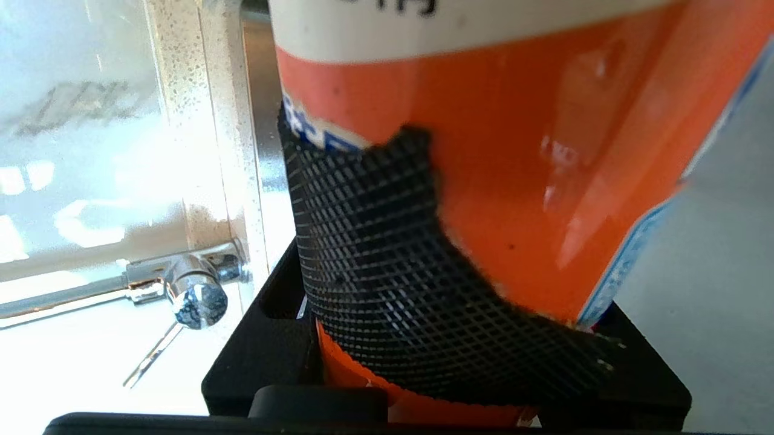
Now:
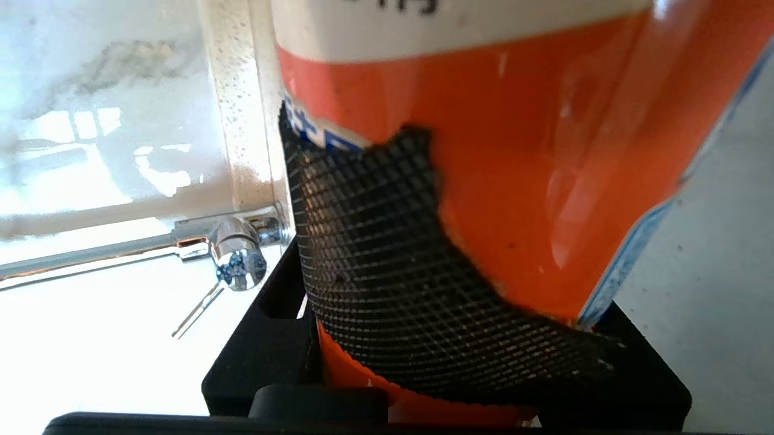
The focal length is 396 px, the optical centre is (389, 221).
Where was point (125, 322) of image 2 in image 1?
[64, 382]
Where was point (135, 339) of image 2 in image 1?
[75, 401]
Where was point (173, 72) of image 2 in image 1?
[124, 112]
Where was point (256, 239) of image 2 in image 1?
[215, 275]
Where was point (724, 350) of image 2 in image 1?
[665, 335]
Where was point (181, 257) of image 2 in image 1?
[133, 300]
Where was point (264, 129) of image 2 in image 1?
[219, 168]
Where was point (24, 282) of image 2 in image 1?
out of view
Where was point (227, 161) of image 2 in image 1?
[181, 201]
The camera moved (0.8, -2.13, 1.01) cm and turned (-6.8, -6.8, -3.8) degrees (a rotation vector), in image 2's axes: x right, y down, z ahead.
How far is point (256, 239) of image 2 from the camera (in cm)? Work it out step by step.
Match in image 1: (215, 275)
Lens distortion: small
With the camera's turn undone = (215, 275) rotated by (6.8, 6.8, 3.8) degrees = (268, 217)
Disparity in y = 217 - 239 = -22 px
Pixels from centre = 217 - 221 = -4 px
Depth = (focal length * move down - pixels from centre * move ahead) / disparity = (396 * (-2.13) - (-4) * 1.01) / (-22) = (-843.48 - (-4.04)) / (-22) = -839.44 / (-22) = 38.2 cm
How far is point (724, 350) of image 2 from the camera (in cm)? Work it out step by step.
Match in image 1: (665, 335)
Lens distortion: small
With the camera's turn undone = (665, 335) rotated by (6.8, 6.8, 3.8) degrees = (724, 314)
Disparity in y = 314 - 350 = -36 px
Pixels from centre = 314 - 221 = 93 px
Depth = (focal length * move down - pixels from centre * move ahead) / disparity = (396 * (-2.13) - 93 * 1.01) / (-36) = (-843.48 - 93.93) / (-36) = -937.41 / (-36) = 26.0 cm
